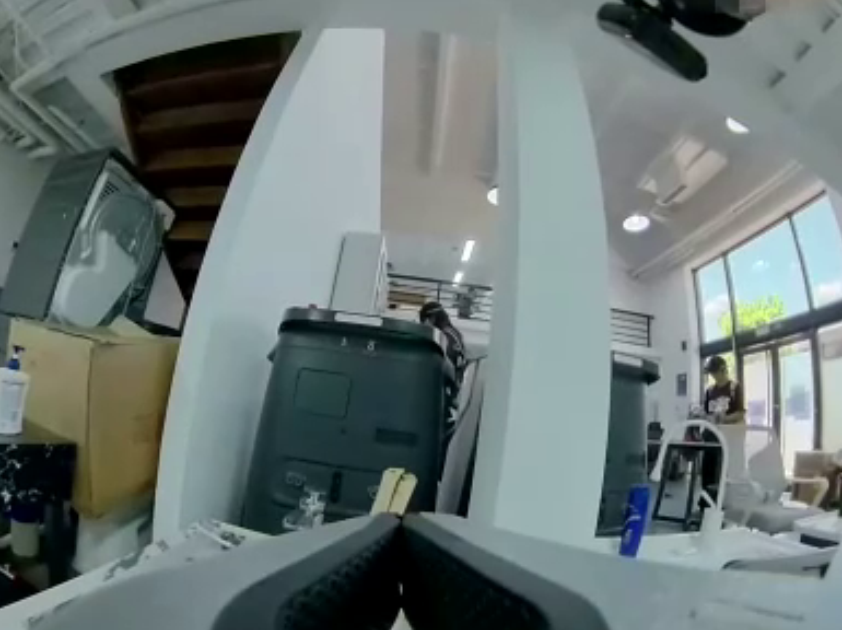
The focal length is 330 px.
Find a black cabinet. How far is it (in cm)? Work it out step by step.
Location: (357, 416)
Endpoints: (260, 411), (443, 444)
Size in pixels = sqrt((443 - 260)^2 + (444 - 411)^2) = 186 px
Physical size: about 54.8 cm
Distance from the camera = focal length * physical size / size in pixels = 330 * 54.8 / 186 = 97.2 cm
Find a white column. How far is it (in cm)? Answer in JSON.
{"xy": [550, 307], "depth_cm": 61.5}
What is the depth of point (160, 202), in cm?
149.1
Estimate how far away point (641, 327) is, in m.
6.023
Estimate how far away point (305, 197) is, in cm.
137.7
